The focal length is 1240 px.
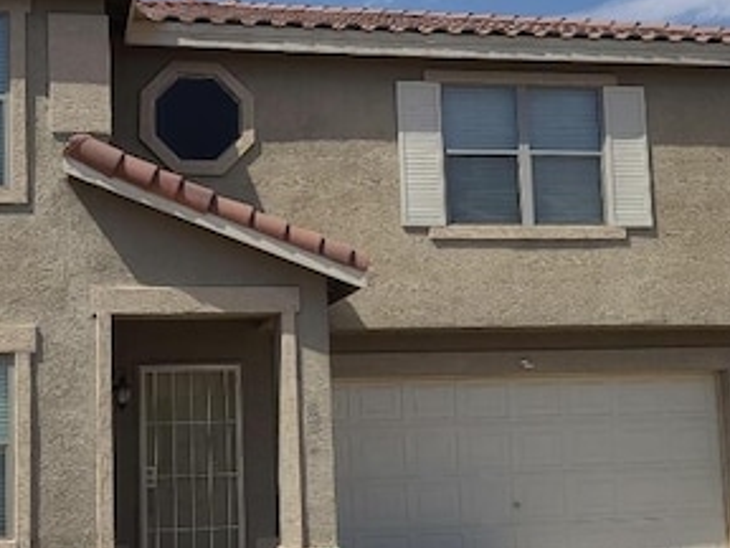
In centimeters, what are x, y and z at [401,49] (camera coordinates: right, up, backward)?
(37, 231, -1286)

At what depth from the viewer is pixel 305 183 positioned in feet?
41.5

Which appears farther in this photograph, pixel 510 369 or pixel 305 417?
pixel 510 369

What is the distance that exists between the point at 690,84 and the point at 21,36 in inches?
290

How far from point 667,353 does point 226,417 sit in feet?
16.3

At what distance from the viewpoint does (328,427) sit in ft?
35.1

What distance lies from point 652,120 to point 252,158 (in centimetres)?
445

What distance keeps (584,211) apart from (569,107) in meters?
1.14

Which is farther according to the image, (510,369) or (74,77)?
(510,369)

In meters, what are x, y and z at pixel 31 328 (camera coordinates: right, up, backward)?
(-2.76, -0.45, -10.14)

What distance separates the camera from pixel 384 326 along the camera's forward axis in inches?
497

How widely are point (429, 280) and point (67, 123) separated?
13.6 feet

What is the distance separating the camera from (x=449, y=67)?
1317 centimetres

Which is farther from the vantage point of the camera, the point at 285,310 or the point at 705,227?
the point at 705,227

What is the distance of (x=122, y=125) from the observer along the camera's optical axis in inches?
485

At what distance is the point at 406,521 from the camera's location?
43.0ft

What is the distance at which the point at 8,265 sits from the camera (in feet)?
33.6

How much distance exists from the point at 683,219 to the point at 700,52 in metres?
1.82

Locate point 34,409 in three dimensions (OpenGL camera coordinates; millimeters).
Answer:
(-2728, -1118, -10084)

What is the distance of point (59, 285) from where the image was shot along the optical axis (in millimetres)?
10315

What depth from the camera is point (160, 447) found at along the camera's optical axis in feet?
40.7
